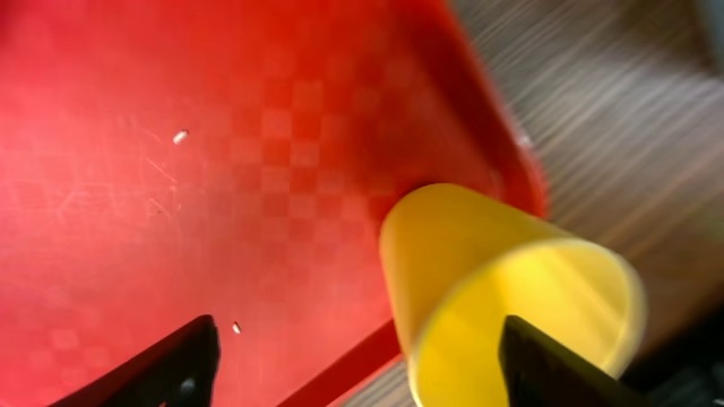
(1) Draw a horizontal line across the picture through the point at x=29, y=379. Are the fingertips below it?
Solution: No.
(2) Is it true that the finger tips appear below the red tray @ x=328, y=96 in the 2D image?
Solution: Yes.
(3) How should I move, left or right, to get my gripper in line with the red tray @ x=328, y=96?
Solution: Left.
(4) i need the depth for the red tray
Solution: 15.5 cm.
